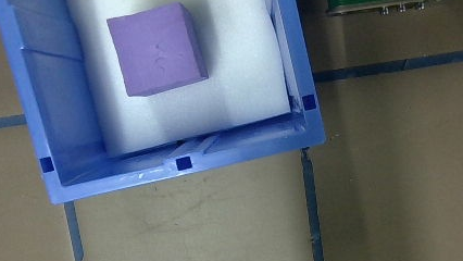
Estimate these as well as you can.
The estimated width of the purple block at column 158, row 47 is 60 mm.
